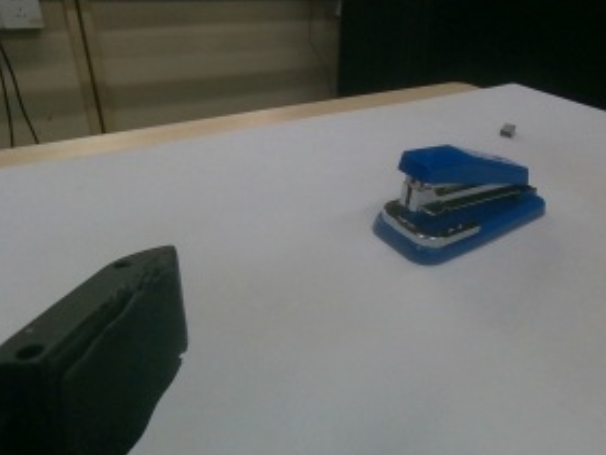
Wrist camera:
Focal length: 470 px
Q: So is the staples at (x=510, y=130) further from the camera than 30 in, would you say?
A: no
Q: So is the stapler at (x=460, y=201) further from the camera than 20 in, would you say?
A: no
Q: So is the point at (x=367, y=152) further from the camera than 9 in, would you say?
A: yes
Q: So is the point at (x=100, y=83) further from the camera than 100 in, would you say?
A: no
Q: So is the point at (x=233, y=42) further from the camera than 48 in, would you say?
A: yes
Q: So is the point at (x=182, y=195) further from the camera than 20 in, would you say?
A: no
